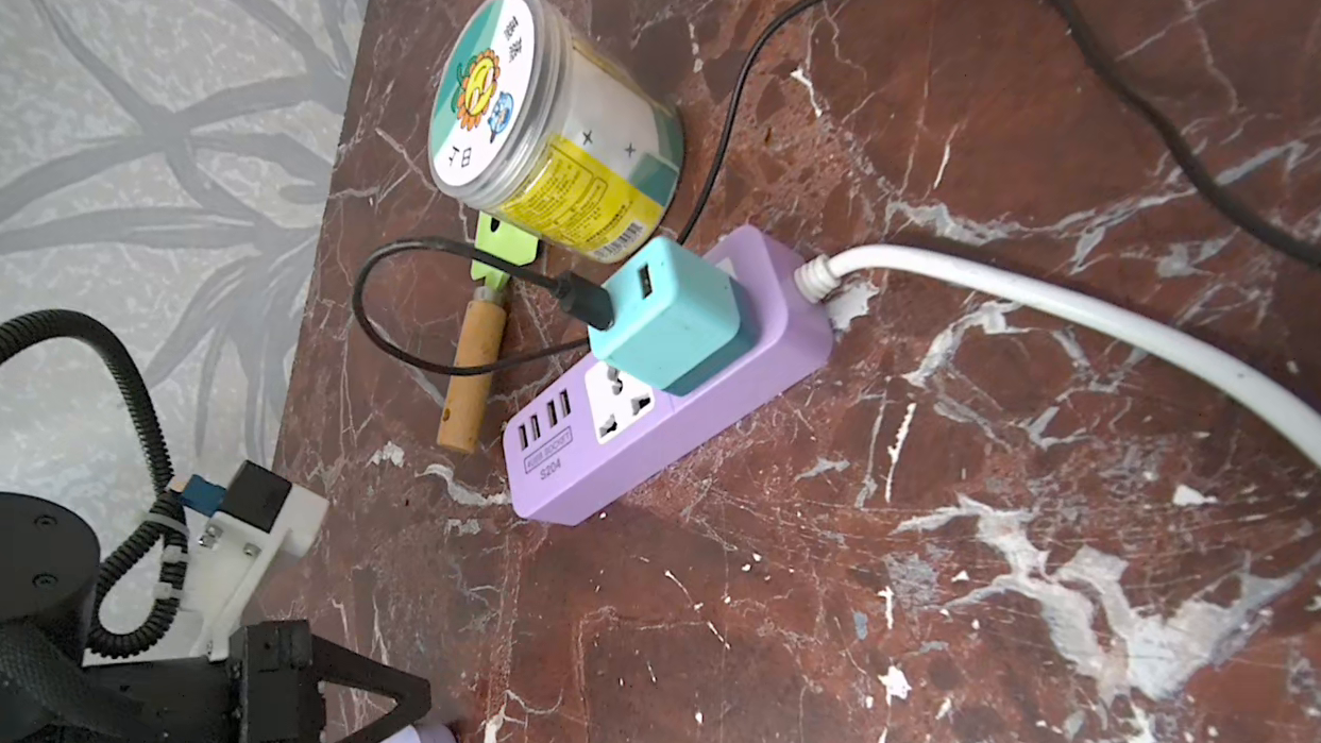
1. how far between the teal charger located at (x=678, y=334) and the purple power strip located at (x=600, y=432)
About 0.079 meters apart.
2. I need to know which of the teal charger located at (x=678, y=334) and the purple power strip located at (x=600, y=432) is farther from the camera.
I think the purple power strip.
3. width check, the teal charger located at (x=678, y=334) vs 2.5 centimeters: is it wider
yep
